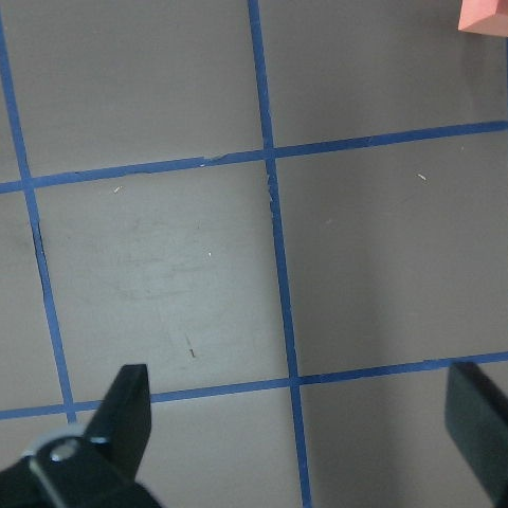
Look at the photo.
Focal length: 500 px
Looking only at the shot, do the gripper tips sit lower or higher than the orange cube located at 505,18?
In the shot, the gripper tips appear lower than the orange cube located at 505,18.

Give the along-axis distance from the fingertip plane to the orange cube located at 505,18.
Roughly 28.7 centimeters ahead of the tips.

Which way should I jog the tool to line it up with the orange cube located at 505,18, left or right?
Right, no doubt.

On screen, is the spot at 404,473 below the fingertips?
Yes.

